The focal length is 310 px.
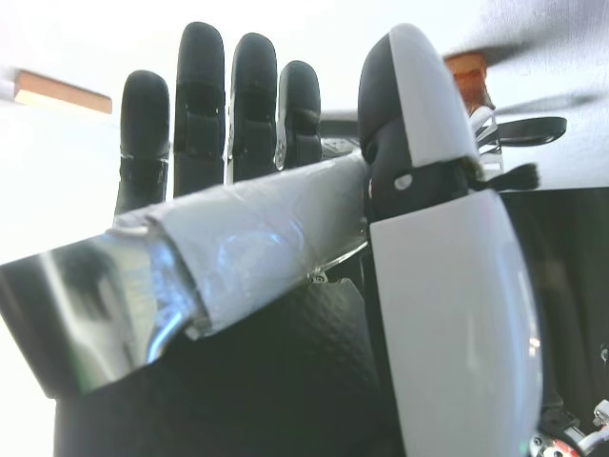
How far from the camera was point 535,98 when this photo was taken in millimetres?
218

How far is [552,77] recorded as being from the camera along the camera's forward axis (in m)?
0.19

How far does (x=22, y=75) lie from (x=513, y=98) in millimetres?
355

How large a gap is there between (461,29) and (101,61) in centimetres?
22.3

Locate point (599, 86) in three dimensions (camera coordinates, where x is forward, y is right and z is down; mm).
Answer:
(194, 202, -110)

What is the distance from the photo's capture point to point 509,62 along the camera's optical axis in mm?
180

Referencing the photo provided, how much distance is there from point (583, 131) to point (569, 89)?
0.330 ft

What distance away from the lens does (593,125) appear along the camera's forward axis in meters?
0.25

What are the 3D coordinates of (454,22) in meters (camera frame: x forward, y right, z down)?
(0.151, 0.077, -0.116)

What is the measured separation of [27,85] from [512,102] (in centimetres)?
35.6

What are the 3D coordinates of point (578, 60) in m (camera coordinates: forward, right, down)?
(0.170, 0.165, -0.112)

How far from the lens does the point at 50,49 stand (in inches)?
6.98

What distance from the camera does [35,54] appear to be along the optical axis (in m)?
0.18

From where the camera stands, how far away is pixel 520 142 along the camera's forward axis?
241mm

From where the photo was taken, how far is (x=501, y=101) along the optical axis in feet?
0.74

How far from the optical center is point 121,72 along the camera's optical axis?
205 millimetres
